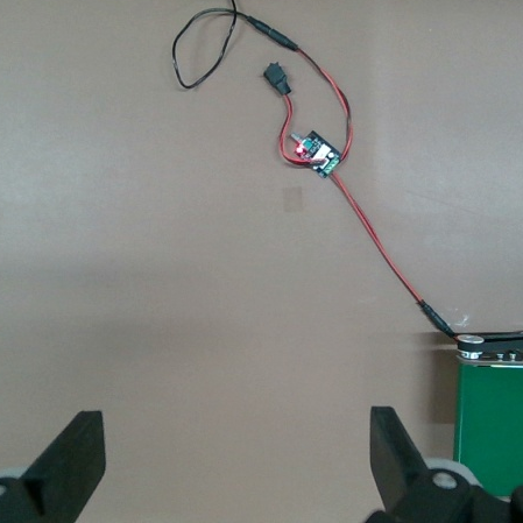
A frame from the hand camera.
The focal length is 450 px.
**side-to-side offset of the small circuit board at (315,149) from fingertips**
6.5 centimetres to the right

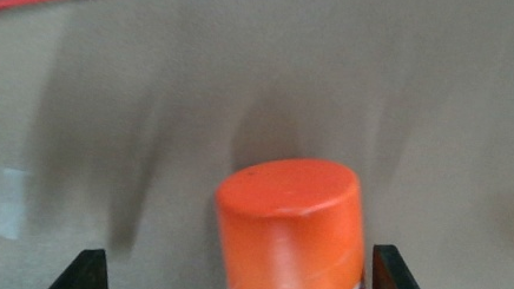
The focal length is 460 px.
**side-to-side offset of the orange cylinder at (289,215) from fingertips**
1.5 centimetres to the right

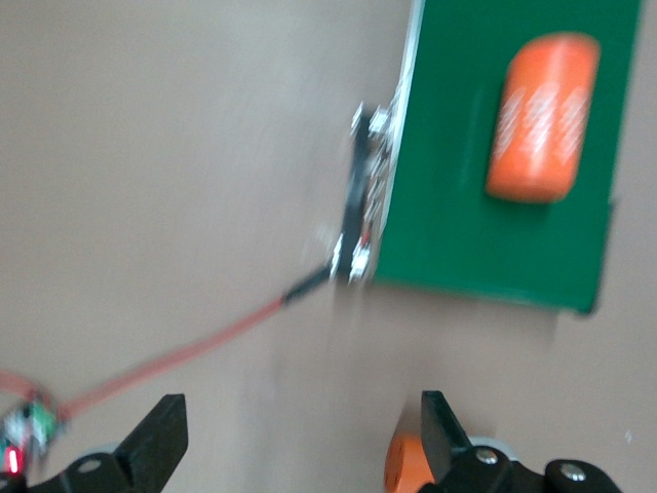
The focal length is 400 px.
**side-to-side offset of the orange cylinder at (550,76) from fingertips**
13.8 centimetres to the right

